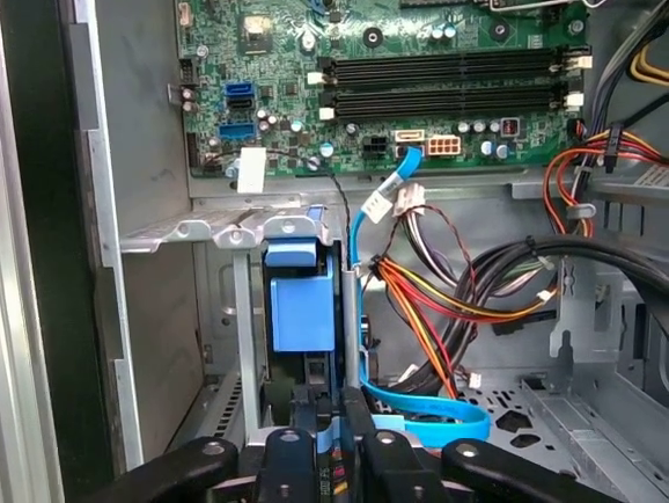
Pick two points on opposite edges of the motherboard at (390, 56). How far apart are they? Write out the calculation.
True size ≈ 23.6 cm
Edges: (180, 62), (587, 51)
Size in the image = √((587 − 180)² + (62 − 51)²) = 407 px
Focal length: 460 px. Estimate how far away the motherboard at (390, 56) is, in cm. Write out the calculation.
Depth = focal length × true size / size in the image = 460 × 23.6 / 407 = 26.7 cm
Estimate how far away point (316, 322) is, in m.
0.158
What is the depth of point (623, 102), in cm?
27.8
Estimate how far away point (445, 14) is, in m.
0.269
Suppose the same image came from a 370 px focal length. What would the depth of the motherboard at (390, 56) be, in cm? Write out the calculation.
Depth = focal length × true size / size in the image = 370 × 23.6 / 407 = 21.5 cm
